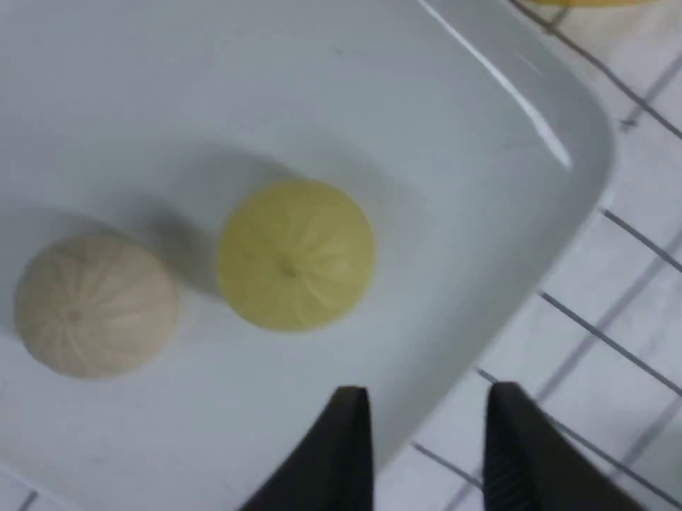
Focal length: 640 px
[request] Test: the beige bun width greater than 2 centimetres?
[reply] Yes.
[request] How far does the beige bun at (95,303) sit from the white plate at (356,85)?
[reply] Around 11.7 centimetres.
